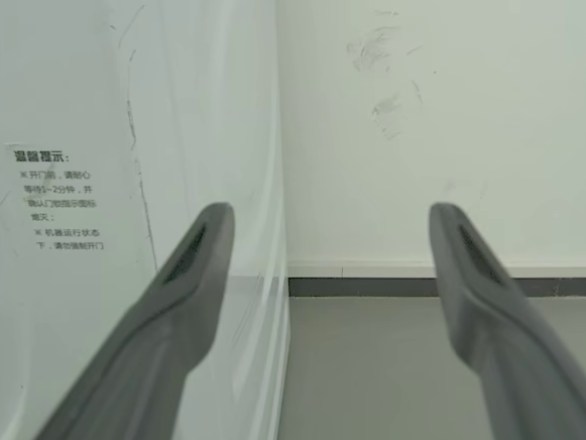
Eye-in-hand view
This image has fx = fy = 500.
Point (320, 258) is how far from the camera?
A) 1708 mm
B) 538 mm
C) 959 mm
C
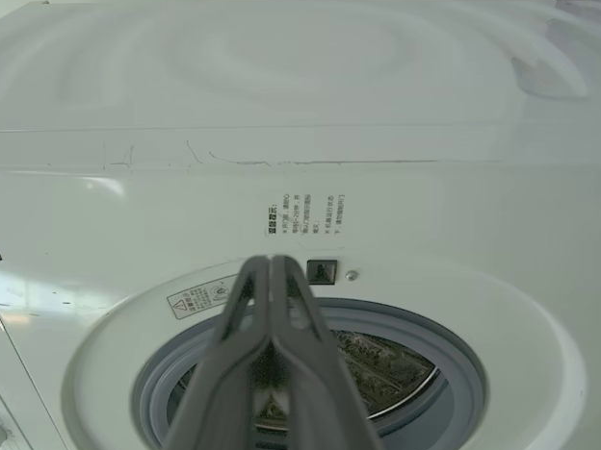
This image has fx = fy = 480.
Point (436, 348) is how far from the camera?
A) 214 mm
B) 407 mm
B
